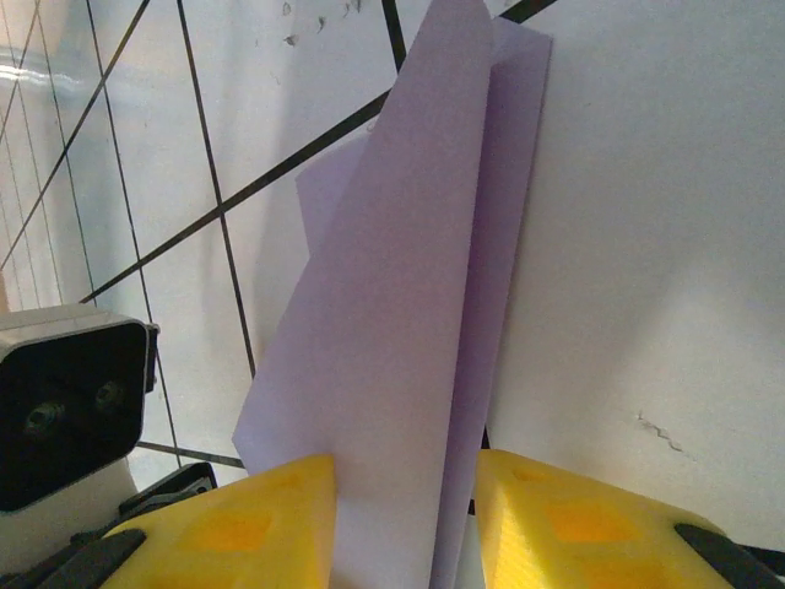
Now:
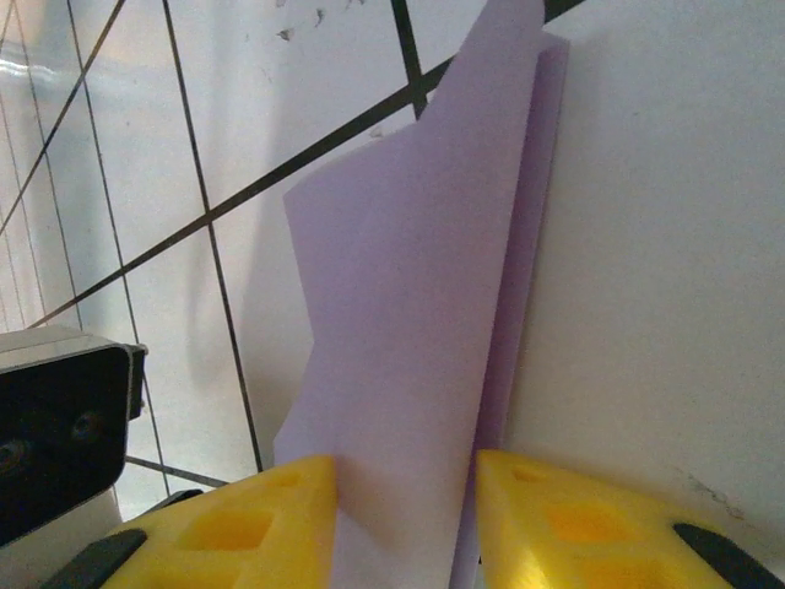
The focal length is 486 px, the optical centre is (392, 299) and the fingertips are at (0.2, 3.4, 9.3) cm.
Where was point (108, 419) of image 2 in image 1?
[127, 390]
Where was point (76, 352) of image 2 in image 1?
[96, 327]
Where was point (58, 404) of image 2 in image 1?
[80, 375]
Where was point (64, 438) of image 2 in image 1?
[87, 406]
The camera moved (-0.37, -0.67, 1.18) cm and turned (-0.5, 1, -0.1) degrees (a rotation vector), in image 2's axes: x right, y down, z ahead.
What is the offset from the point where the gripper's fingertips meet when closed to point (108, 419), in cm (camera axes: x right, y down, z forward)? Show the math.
Same point in image 1: (127, 390)
Lens distortion: small
With the camera's turn undone = (127, 390) rotated by (0.5, -1, 0.1) degrees = (116, 386)
Shift in y = 386 - 419 = -33 px
Pixels from centre = 386 - 299 = 87 px
Depth = (focal length * move down - pixels from centre * move ahead) / shift = (486 * (-0.67) - 87 * 1.18) / (-33) = (-325.62 - 102.66) / (-33) = -428.28 / (-33) = 13.0 cm
Right of the camera = (x - centre x) * depth / focal length = (108 - 392) * 13.0 / 486 = -7.6 cm
Down from the camera = (y - centre y) * depth / focal length = (419 - 299) * 13.0 / 486 = 3.2 cm
From the fingertips = (right, down, depth) - fingertips = (-7.6, 3.2, 13.0) - (0.2, 3.4, 9.3) = (-7.8, -0.2, 3.7) cm
Between the fingers? no
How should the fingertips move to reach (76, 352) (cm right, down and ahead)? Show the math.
Same point in image 1: (96, 327)
Lens distortion: small
With the camera's turn undone = (96, 327) rotated by (0.5, -1, 0.1) degrees = (84, 322)
Shift in y = 322 - 352 = -30 px
Pixels from centre = 322 - 299 = 23 px
Depth = (focal length * move down - pixels from centre * move ahead) / shift = (486 * (-0.67) - 23 * 1.18) / (-30) = (-325.62 - 27.14) / (-30) = -352.76 / (-30) = 11.8 cm
Right of the camera = (x - centre x) * depth / focal length = (76 - 392) * 11.8 / 486 = -7.7 cm
Down from the camera = (y - centre y) * depth / focal length = (352 - 299) * 11.8 / 486 = 1.3 cm
From the fingertips = (right, down, depth) - fingertips = (-7.7, 1.3, 11.8) - (0.2, 3.4, 9.3) = (-7.9, -2.1, 2.5) cm
Between the fingers? no
